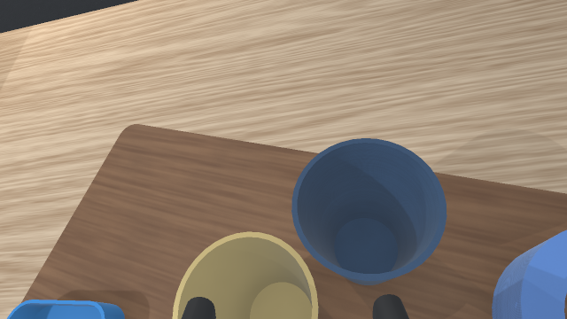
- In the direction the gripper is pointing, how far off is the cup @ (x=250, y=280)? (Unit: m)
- 0.075 m
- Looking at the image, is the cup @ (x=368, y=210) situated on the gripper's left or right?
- Right
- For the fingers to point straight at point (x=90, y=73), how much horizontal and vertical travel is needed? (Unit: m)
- 0.267 m left / 0.069 m up
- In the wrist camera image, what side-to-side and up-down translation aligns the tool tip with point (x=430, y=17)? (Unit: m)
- 0.151 m right / 0.134 m up
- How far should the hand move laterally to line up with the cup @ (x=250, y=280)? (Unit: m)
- 0.029 m left
